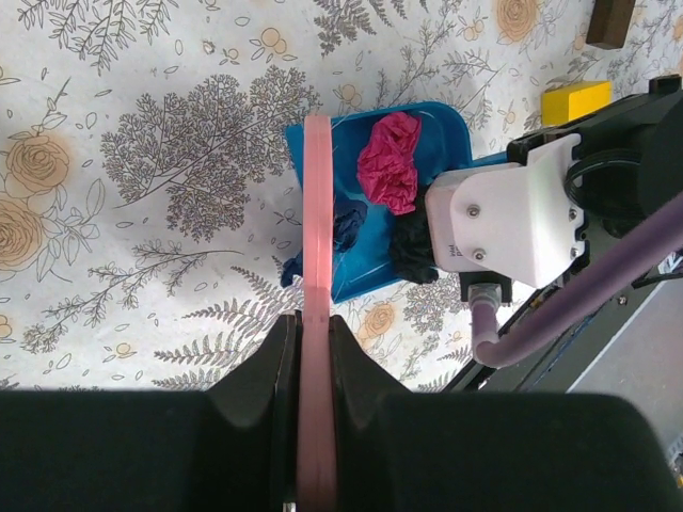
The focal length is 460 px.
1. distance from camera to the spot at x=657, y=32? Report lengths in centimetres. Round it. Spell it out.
forty-three centimetres
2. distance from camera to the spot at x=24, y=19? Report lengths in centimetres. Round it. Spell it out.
twenty centimetres
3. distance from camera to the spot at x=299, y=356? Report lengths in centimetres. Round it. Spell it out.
eleven centimetres
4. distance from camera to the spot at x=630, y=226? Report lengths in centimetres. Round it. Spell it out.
twenty-one centimetres
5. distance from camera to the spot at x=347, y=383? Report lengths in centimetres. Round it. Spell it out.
nine centimetres
